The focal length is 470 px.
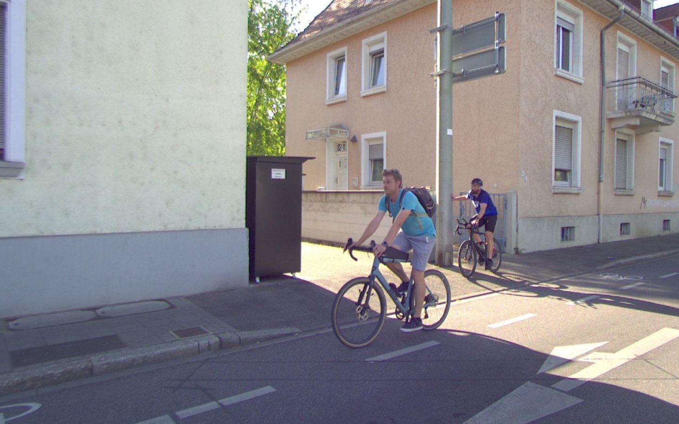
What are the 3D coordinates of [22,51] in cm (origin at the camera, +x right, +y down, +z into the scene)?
(-363, -178, 555)

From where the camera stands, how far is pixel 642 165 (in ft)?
54.8

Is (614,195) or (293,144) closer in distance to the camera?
(614,195)

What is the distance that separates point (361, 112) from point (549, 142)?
6.72 meters

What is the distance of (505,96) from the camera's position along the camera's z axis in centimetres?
1215

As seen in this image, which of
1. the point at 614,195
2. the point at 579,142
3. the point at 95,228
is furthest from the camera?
the point at 614,195

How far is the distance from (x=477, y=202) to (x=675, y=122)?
15.1 meters

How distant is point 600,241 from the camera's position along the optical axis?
14537 millimetres

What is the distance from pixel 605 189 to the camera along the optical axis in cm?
1465

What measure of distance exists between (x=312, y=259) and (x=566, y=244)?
7803mm

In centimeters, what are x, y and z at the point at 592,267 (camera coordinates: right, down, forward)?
(560, 119, 1020)

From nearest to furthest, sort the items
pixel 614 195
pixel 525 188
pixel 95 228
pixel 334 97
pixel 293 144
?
pixel 95 228
pixel 525 188
pixel 614 195
pixel 334 97
pixel 293 144

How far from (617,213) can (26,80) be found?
1635 centimetres

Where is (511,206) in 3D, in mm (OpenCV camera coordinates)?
(4380, -140, 11783)

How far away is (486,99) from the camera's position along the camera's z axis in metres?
12.6

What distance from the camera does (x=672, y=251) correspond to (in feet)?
42.7

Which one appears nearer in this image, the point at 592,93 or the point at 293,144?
the point at 592,93

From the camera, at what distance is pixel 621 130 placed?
52.2ft

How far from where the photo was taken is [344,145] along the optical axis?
721 inches

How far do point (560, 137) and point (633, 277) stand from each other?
568 centimetres

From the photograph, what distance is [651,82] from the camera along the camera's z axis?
1705cm

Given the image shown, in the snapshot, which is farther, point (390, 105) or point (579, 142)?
point (390, 105)

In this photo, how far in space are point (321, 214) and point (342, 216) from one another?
3.14ft
